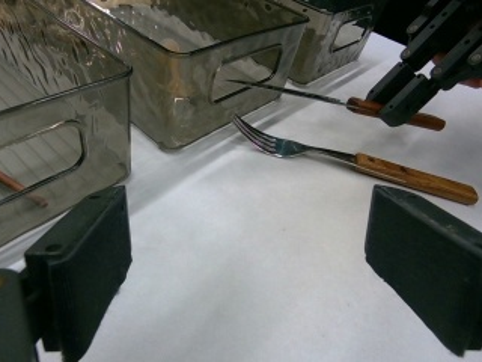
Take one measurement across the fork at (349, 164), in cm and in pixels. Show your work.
Physical size: about 19.1 cm
Endpoints: (240, 131), (475, 202)
Apparent size = sqrt((475 - 240)^2 + (202 - 131)^2) = 245 px
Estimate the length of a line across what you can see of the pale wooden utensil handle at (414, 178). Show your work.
Physical size: about 10.0 cm
Endpoints: (355, 161), (478, 198)
Apparent size = sqrt((478 - 355)^2 + (198 - 161)^2) = 128 px
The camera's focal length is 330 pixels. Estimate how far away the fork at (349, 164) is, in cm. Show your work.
Distance = focal length * physical size / apparent size = 330 * 19.1 / 245 = 25.7 cm
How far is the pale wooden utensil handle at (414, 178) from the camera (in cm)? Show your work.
Distance = focal length * physical size / apparent size = 330 * 10.0 / 128 = 25.8 cm
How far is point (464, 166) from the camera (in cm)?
29.6
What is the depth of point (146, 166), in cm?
22.7
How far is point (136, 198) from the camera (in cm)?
20.6
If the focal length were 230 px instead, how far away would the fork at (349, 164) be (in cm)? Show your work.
Distance = focal length * physical size / apparent size = 230 * 19.1 / 245 = 17.9 cm
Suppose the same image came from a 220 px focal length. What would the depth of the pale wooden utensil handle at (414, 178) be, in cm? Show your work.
Distance = focal length * physical size / apparent size = 220 * 10.0 / 128 = 17.2 cm
